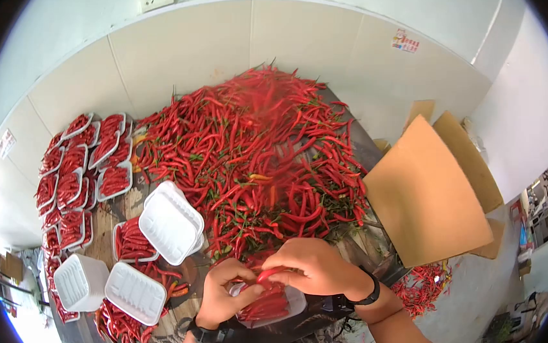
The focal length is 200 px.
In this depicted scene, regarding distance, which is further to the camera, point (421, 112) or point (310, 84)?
point (310, 84)

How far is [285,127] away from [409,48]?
79.0 cm

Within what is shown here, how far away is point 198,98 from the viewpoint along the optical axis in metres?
0.53

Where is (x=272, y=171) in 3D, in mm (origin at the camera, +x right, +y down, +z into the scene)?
(-3, -1, 470)

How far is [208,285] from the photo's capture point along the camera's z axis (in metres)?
0.25

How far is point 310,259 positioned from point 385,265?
29.4 cm

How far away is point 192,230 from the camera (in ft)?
1.10

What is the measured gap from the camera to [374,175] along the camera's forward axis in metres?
0.41

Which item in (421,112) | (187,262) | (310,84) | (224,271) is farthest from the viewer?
(310,84)

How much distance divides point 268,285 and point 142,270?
10.42 inches

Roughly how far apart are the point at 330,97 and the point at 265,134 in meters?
0.31

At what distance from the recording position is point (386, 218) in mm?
394

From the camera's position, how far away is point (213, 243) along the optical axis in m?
0.37

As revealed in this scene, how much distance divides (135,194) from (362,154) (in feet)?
2.05

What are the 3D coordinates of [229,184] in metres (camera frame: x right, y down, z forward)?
(-0.097, 0.029, 0.427)

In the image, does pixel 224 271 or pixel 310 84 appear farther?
pixel 310 84

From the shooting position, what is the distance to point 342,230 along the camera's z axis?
1.359 feet

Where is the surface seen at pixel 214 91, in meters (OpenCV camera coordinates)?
(-0.183, -0.242, 0.551)

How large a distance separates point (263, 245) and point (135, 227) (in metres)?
0.28

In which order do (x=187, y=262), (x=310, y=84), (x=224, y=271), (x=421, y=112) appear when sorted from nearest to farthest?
(x=224, y=271) < (x=421, y=112) < (x=187, y=262) < (x=310, y=84)

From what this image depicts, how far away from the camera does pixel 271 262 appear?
0.24m

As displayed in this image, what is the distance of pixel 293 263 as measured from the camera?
22.9 centimetres
